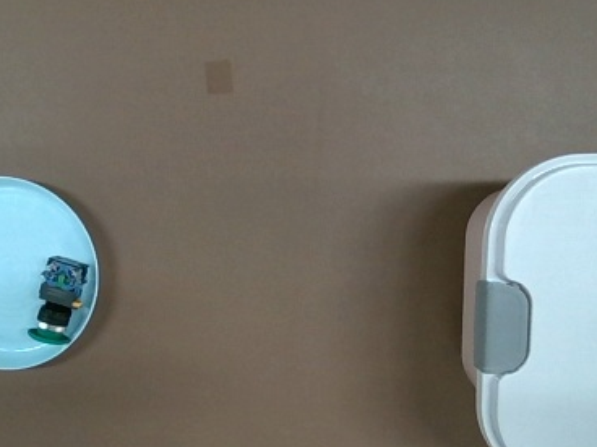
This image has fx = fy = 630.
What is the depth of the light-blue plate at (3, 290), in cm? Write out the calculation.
Actual size ≈ 18.4 cm
Edges: (3, 177), (3, 368)
Size in the image = 368 - 177 = 191 px
Depth = focal length * actual size / size in the image = 630 * 18.4 / 191 = 60.7 cm
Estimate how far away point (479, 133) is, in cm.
56.9
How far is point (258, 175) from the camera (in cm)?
58.5
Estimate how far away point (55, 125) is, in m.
0.592
